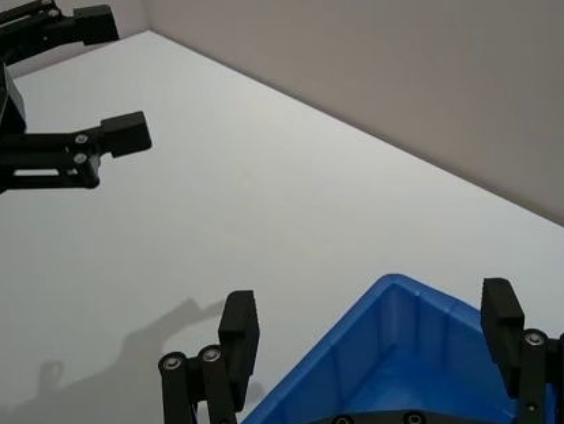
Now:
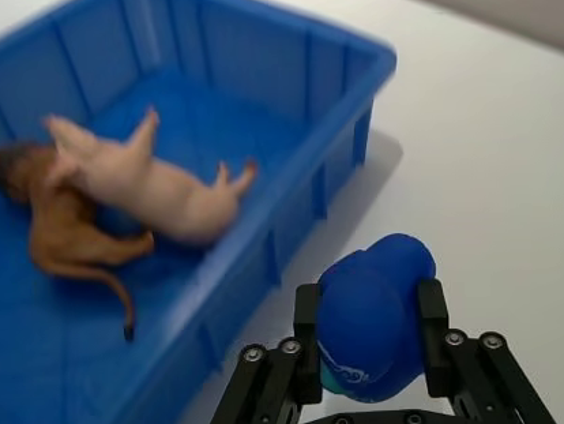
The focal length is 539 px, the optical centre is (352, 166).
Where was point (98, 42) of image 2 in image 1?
[357, 345]
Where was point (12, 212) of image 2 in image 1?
out of view
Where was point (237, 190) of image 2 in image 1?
out of view
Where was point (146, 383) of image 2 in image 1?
out of view
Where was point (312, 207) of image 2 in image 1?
out of view
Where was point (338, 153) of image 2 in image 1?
out of view
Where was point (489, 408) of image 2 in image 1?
on the gripper
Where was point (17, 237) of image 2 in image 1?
out of view
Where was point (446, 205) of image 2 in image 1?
out of view
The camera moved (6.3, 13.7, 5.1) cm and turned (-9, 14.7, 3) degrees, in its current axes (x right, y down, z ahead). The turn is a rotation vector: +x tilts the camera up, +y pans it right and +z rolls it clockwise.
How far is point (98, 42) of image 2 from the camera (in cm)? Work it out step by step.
Match in image 1: (357, 345)
Lens distortion: small
Without the rotation = (357, 345) rotated by (9, -14.7, -3) degrees = (226, 261)
Parallax in y = 261 - 42 = 219 px
Pixels from centre = 261 - 166 = 95 px
Depth = (focal length * move down - pixels from centre * move ahead) / parallax = (539 * 13.7 - 95 * 5.1) / 219 = (7384.3 - 484.5) / 219 = 6899.8 / 219 = 31.5 cm
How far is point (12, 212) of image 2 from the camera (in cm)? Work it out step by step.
Match in image 1: out of view, so can't triangulate
Estimated depth: about 27.0 cm
